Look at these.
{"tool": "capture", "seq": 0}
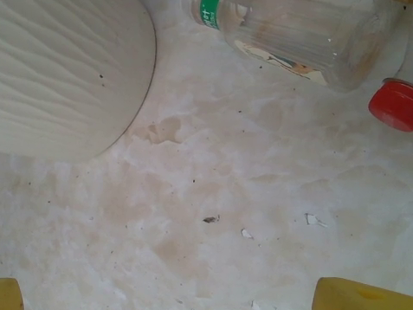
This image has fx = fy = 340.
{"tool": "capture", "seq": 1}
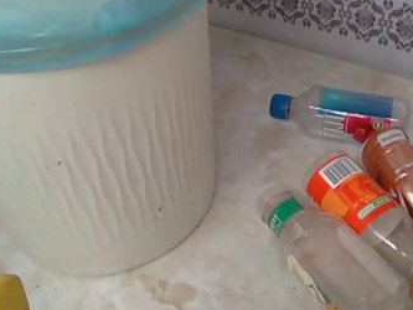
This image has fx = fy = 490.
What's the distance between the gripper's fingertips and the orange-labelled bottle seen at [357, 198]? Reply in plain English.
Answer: From the fingertips, the distance to the orange-labelled bottle seen at [357, 198] comes to 36.1 cm.
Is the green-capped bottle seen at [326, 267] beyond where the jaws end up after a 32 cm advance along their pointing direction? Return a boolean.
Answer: False
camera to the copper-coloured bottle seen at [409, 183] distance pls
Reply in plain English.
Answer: Relative to the camera, the copper-coloured bottle seen at [409, 183] sits at a depth of 46.1 cm.
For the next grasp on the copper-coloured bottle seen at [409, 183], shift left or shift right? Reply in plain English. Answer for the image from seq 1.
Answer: The copper-coloured bottle seen at [409, 183] is positioned to the gripper's right.
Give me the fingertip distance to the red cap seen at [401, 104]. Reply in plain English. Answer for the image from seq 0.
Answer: The Euclidean distance from the gripper fingertips to the red cap seen at [401, 104] is 17.7 cm.
